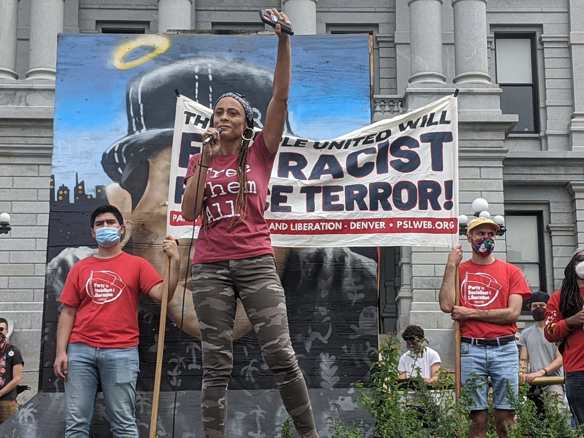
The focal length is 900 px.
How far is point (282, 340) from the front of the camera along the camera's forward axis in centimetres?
546

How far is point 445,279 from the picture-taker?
7.40 m

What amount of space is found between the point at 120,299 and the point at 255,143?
1.88m

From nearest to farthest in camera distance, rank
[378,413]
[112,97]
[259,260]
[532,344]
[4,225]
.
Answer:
[259,260] < [378,413] < [112,97] < [532,344] < [4,225]

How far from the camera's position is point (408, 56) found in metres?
27.7

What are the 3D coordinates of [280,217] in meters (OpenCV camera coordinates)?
(-0.11, -0.02, 7.90)

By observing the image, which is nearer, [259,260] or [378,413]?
[259,260]

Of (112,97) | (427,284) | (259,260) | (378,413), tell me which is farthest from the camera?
(427,284)

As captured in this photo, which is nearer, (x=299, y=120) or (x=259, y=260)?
(x=259, y=260)

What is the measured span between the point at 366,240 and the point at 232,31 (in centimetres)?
241

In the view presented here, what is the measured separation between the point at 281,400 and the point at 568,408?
2318 mm

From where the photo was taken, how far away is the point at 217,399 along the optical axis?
539 cm

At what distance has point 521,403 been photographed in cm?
694

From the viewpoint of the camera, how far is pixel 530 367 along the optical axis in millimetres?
10961

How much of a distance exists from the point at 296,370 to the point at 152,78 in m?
3.85

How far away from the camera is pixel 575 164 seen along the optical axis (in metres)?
26.8

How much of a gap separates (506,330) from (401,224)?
4.25 feet

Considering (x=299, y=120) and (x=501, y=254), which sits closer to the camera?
(x=299, y=120)

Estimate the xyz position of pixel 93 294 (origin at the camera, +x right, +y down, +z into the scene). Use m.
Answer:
(-1.53, 0.59, 6.93)

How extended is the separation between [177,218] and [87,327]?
54.3 inches

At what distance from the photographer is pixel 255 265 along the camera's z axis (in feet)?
18.2

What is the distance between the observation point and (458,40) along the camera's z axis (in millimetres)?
25672

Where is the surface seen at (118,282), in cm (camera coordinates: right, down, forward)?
(-135, 49, 697)
